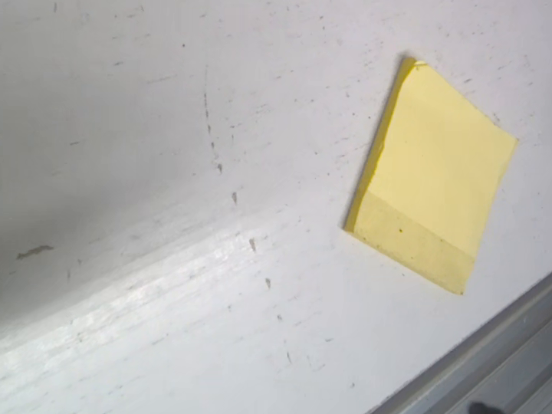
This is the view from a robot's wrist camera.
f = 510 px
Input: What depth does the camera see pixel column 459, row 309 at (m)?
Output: 0.269 m
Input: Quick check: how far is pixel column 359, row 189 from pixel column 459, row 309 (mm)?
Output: 88 mm
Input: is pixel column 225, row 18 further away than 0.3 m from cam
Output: nope
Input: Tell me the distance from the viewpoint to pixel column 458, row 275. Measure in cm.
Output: 26.4 cm
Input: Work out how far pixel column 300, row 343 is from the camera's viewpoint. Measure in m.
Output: 0.214 m
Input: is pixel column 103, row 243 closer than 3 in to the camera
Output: nope
